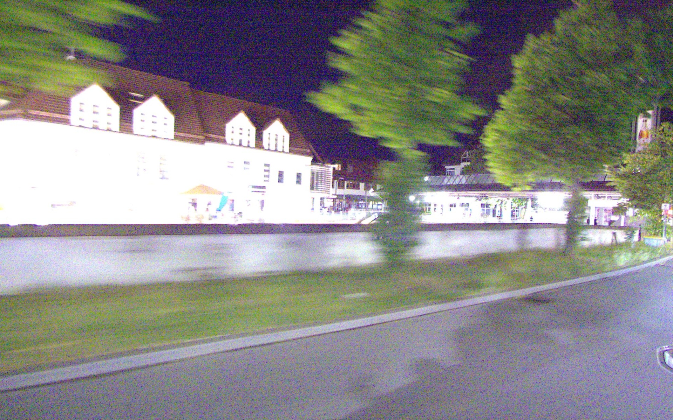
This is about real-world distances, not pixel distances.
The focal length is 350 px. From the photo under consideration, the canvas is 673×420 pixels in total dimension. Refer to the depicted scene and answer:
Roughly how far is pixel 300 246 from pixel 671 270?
1039 cm

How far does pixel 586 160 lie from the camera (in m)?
9.83

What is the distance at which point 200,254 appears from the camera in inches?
242

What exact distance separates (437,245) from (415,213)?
10.6 feet

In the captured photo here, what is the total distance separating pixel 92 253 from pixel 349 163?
231 feet

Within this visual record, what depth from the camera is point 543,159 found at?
34.6 ft

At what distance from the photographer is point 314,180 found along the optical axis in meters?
40.8

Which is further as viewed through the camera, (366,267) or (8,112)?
(8,112)

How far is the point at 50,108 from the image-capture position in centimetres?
2548

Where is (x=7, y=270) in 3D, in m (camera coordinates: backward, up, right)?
(-4.87, -0.79, -4.68)

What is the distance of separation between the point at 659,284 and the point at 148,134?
32.1 m

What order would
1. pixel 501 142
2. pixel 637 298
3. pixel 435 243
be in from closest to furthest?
pixel 637 298 < pixel 435 243 < pixel 501 142

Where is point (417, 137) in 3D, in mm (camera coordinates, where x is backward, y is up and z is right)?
(-6048, 1274, 1377)

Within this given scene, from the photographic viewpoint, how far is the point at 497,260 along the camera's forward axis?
32.0ft

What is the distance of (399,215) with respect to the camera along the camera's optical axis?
20.6ft

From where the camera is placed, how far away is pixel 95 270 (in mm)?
5363

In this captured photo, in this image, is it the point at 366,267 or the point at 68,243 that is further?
the point at 366,267

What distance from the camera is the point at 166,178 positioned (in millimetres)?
29717

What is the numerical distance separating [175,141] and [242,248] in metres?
27.2

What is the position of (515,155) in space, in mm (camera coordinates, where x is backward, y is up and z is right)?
(-10603, 1690, 5406)

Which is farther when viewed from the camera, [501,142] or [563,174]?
[501,142]

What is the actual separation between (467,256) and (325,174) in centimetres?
3299

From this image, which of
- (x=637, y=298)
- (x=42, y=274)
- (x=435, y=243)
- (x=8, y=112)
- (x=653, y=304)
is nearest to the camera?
(x=42, y=274)
